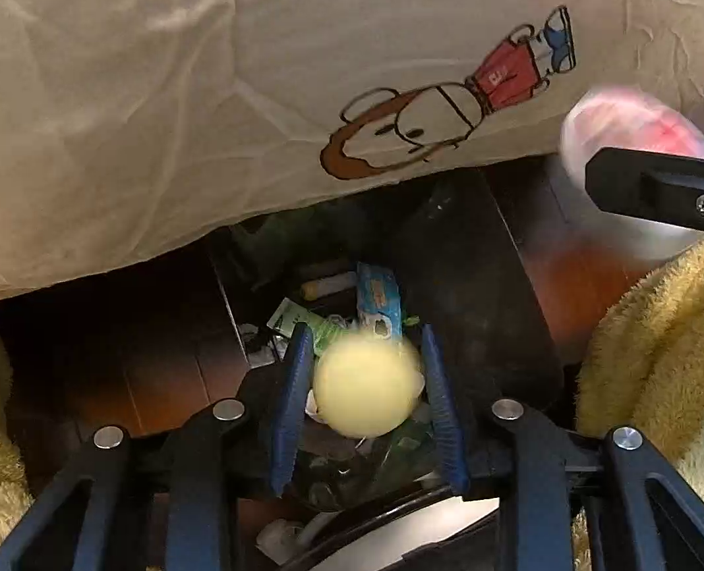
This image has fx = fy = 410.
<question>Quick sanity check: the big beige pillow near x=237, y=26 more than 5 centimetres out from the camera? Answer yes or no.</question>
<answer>yes</answer>
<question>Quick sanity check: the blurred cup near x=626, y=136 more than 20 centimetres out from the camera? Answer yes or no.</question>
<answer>no</answer>
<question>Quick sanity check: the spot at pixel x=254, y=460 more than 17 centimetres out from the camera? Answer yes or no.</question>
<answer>no</answer>
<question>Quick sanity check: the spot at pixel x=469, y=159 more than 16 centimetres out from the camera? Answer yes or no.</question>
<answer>yes</answer>
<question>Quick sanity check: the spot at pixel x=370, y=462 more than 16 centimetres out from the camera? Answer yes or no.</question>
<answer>yes</answer>
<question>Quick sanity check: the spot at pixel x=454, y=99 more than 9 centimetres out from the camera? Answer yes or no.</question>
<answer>yes</answer>
